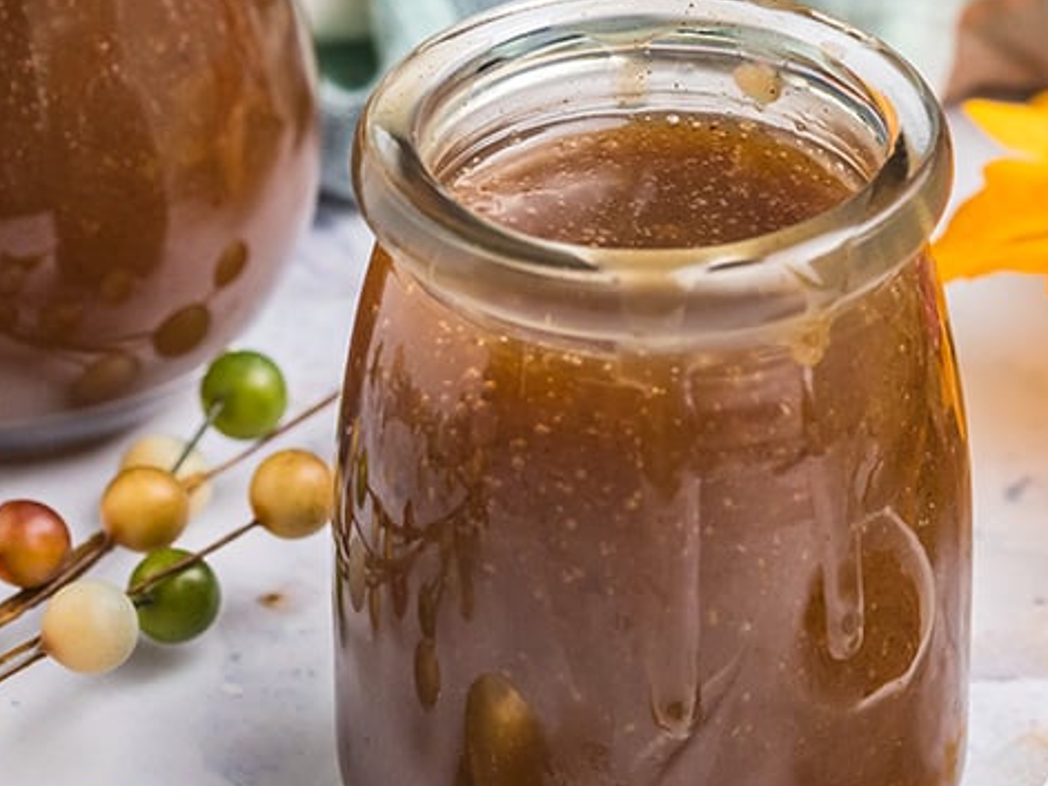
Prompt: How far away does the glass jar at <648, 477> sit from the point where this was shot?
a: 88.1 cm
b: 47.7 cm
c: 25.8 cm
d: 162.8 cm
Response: b

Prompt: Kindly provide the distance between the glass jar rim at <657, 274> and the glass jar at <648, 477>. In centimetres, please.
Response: 2.4 cm

